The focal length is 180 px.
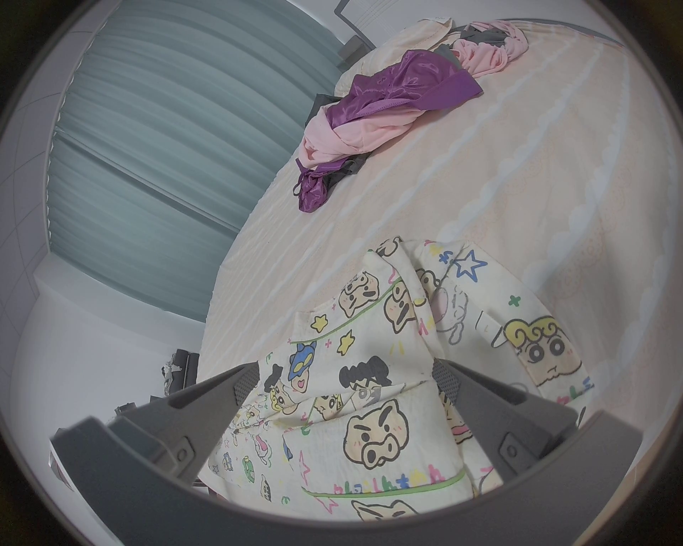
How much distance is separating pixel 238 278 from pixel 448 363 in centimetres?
73.1

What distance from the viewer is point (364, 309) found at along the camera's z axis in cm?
16.7

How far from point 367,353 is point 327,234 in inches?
7.81

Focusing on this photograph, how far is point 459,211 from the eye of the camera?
0.142 metres

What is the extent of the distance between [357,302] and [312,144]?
290mm

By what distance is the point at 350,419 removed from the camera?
0.111 m

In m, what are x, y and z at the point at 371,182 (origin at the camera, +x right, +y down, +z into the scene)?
(0.047, -0.136, 0.256)

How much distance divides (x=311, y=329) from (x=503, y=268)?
0.191 metres

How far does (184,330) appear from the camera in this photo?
1872 mm

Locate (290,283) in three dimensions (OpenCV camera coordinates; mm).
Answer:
(-85, 17, 310)

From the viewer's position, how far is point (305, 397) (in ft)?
0.551

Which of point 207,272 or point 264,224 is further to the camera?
point 207,272

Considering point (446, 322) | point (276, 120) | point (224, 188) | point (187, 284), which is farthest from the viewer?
point (187, 284)

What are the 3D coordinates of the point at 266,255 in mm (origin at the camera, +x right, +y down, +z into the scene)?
(-201, -50, 479)

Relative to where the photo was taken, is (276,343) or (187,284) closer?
(276,343)

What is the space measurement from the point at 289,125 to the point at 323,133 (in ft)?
4.105

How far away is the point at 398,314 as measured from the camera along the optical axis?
0.132 metres

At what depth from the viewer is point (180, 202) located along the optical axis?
117.8cm

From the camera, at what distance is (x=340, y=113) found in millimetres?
251

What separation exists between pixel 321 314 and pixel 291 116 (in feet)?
4.959

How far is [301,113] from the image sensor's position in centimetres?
107.0

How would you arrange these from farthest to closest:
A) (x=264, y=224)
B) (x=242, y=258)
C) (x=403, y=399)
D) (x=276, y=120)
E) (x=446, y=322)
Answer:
(x=276, y=120) > (x=242, y=258) > (x=264, y=224) > (x=446, y=322) > (x=403, y=399)

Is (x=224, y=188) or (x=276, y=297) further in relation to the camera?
(x=224, y=188)
